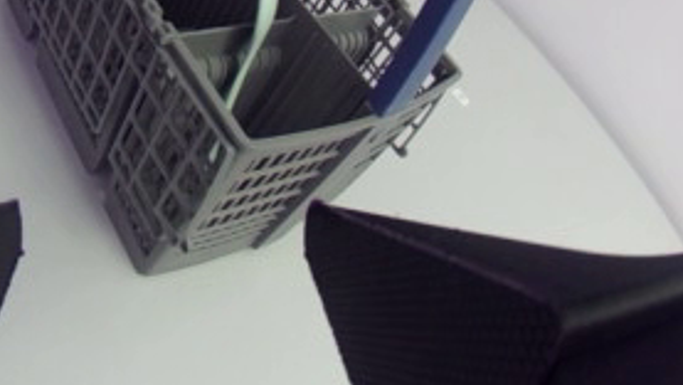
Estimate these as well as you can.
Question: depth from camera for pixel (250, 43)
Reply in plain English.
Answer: Pixel (250, 43) sits 22.6 cm from the camera.

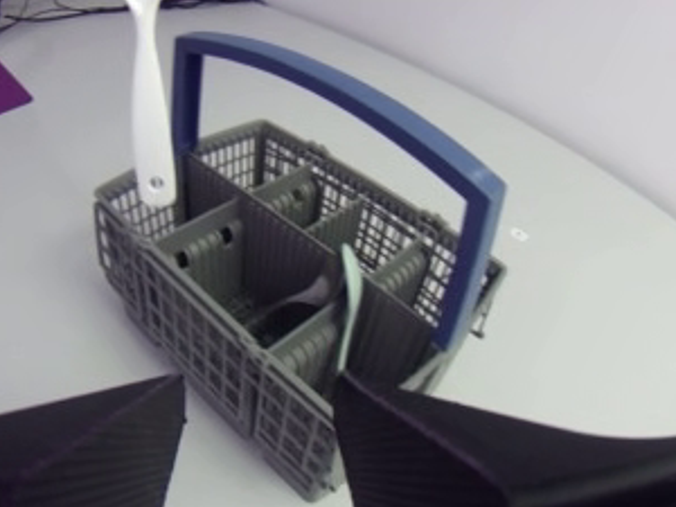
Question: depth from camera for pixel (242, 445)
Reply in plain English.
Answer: Pixel (242, 445) sits 31.4 cm from the camera.

